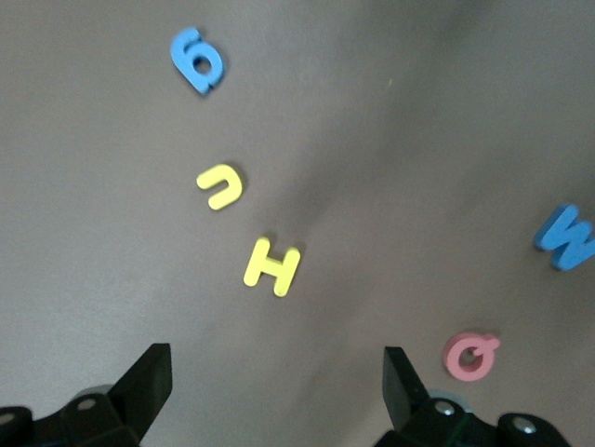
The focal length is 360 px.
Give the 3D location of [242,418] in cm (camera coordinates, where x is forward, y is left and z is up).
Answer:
(25.3, 4.1, -13.5)

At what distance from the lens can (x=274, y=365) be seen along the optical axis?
248 millimetres

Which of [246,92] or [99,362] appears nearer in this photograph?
[246,92]

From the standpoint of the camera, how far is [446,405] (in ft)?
0.342

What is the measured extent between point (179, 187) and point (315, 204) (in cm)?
8.7

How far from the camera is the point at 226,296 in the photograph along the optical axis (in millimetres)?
239

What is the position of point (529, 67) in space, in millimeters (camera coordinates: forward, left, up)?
(224, -144, 100)

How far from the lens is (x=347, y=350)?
9.76 inches

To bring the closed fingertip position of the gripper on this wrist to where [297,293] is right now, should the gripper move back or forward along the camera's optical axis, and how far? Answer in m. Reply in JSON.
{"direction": "forward", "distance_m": 0.076}

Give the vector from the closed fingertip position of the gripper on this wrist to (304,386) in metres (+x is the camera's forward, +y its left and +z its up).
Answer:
(0.086, -0.013, -0.049)

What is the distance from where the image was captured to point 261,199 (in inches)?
9.07

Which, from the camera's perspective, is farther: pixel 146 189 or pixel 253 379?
pixel 253 379

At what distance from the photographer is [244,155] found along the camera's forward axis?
22.6cm

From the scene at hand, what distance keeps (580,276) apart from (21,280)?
375 mm

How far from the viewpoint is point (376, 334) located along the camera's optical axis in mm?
247

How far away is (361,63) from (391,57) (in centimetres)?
1.9

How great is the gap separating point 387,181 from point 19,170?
231 millimetres

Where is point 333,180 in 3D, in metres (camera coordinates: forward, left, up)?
(0.230, -0.021, 0.030)

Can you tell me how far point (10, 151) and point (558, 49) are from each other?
1.134 ft

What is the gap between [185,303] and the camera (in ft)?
0.783

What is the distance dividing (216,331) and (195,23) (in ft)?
0.634

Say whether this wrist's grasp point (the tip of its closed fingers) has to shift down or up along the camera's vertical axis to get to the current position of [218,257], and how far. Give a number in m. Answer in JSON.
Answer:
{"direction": "up", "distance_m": 0.043}

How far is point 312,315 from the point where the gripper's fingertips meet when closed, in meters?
0.081

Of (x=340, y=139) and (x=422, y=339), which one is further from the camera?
(x=422, y=339)

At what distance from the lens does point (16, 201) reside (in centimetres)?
22.5
